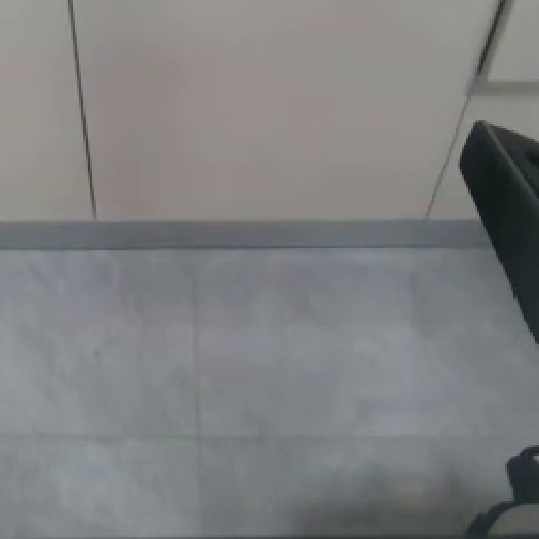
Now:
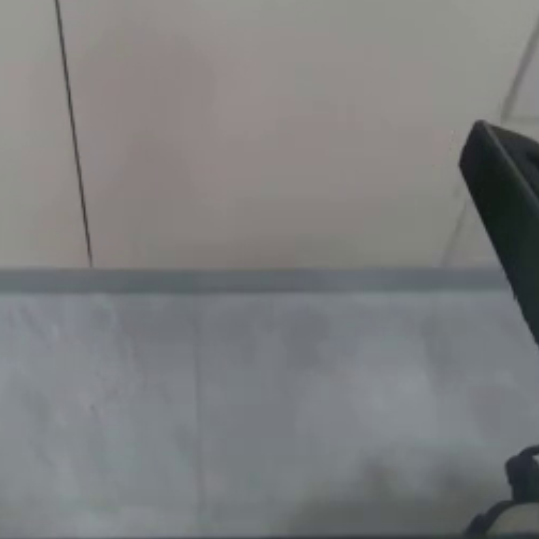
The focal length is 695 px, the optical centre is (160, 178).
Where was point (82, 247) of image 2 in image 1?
[87, 200]
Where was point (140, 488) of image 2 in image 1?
[141, 426]
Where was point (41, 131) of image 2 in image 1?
[50, 86]
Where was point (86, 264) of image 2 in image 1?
[91, 217]
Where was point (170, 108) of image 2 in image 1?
[169, 64]
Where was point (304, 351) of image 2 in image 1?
[296, 304]
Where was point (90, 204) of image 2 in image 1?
[95, 158]
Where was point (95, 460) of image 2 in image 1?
[98, 401]
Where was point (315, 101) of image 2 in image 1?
[304, 58]
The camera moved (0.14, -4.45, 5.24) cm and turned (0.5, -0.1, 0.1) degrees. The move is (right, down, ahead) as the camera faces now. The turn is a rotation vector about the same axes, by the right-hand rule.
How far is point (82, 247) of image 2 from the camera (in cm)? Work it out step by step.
Same point in image 1: (87, 200)
Lens distortion: small
With the camera's turn undone = (87, 200) rotated by (-0.5, 0.1, -0.1) degrees = (88, 206)
Parallax in y = 206 - 247 = -41 px
Pixels from centre = 206 - 178 = 28 px
Depth = (focal length * move down - pixels from centre * move ahead) / parallax = (695 * (-4.45) - 28 * 5.24) / (-41) = (-3092.75 - 146.72) / (-41) = -3239.47 / (-41) = 79.0 cm
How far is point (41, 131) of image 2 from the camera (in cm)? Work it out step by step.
Same point in image 1: (50, 86)
Lens distortion: small
With the camera's turn undone = (50, 86) rotated by (-0.5, 0.1, -0.1) degrees = (51, 92)
Parallax in y = 92 - 131 = -39 px
Pixels from centre = 92 - 178 = -86 px
Depth = (focal length * move down - pixels from centre * move ahead) / parallax = (695 * (-4.45) - (-86) * 5.24) / (-39) = (-3092.75 - (-450.64)) / (-39) = -2642.11 / (-39) = 67.7 cm
